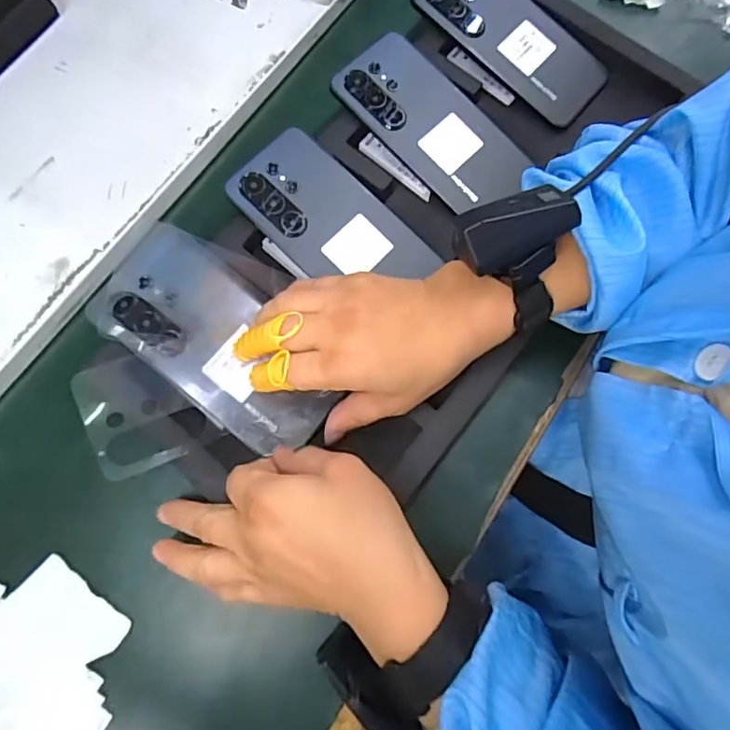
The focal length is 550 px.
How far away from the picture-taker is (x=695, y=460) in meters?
0.237

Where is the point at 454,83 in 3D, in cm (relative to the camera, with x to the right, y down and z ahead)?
(7.4, -22.9, 41.2)

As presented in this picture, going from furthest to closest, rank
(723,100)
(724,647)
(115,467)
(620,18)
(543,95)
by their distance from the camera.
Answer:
(620,18) > (543,95) > (115,467) > (723,100) > (724,647)

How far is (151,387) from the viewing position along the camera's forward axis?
36.9 cm

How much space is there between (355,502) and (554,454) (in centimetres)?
18.5

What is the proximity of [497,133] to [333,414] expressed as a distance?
25.4 cm

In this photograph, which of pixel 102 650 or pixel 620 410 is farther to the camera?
pixel 102 650

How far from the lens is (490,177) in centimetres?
40.7

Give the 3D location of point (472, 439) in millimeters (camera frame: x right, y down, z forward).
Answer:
(75, 47, 377)

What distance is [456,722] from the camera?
0.893 feet

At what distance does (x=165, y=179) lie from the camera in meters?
0.418

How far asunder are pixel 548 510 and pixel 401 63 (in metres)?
0.365

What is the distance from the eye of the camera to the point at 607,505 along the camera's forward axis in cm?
26.4

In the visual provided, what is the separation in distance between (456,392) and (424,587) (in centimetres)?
12.4

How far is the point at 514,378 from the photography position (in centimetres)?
38.4

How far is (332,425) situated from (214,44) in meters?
0.340

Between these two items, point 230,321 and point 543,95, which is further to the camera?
point 543,95

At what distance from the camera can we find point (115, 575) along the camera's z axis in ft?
1.283

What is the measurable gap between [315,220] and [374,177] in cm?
6.1

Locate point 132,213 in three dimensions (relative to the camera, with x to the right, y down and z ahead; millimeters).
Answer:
(-175, -118, 415)

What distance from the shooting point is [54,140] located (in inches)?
17.06

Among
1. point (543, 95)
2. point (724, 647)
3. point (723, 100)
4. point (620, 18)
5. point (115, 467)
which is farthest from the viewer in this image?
point (620, 18)

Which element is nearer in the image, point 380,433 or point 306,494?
point 306,494
